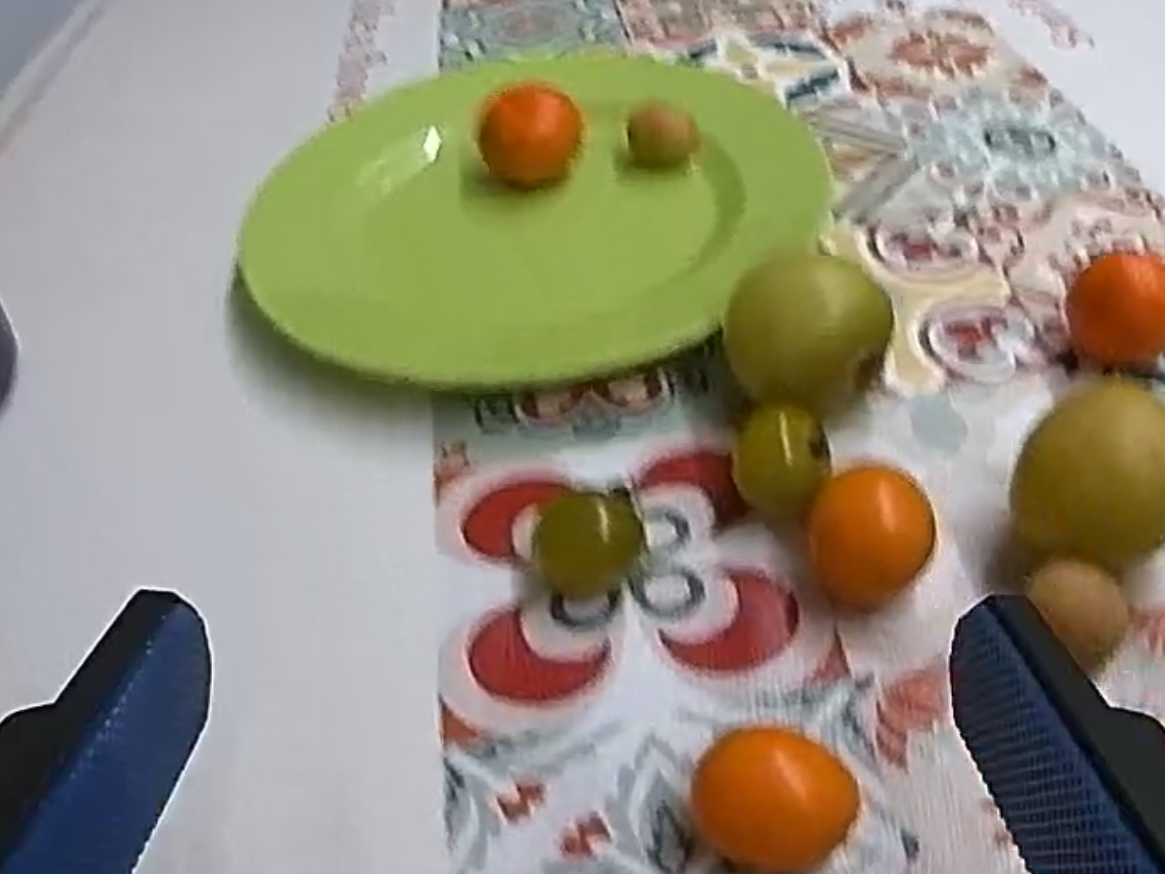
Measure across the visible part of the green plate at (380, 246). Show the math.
Actual size ≈ 21.3 cm
Edges: (239, 255), (831, 189)
Size in pixels = sqrt((831 - 239)^2 + (255 - 189)^2) = 596 px
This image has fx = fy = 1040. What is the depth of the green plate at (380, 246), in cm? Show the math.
Depth = focal length * actual size / size in pixels = 1040 * 21.3 / 596 = 37.2 cm
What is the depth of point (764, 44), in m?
0.502
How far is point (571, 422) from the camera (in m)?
0.310
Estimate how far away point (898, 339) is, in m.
0.323
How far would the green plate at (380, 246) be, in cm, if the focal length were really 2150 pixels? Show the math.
Depth = focal length * actual size / size in pixels = 2150 * 21.3 / 596 = 76.8 cm
